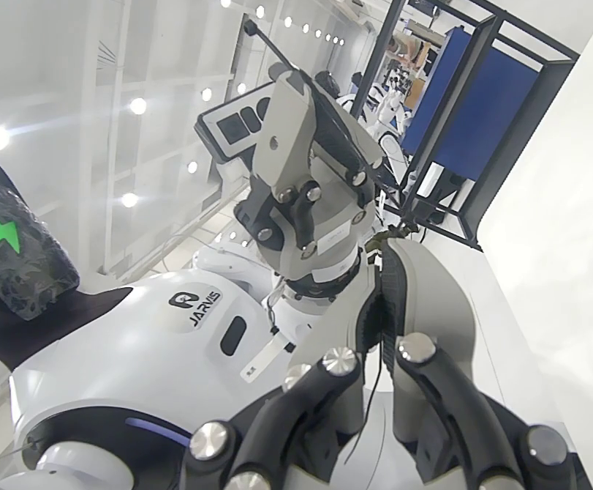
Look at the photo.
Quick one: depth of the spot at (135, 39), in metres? Maybe 5.223 metres.
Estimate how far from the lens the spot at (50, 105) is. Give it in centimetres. 473.9 centimetres, roughly.
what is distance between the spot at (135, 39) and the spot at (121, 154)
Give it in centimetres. approx 161.5 centimetres
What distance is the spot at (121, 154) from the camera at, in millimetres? Maybe 5891 millimetres.
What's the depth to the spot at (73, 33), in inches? Estimated at 180.4 inches.
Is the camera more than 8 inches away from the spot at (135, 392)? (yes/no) yes
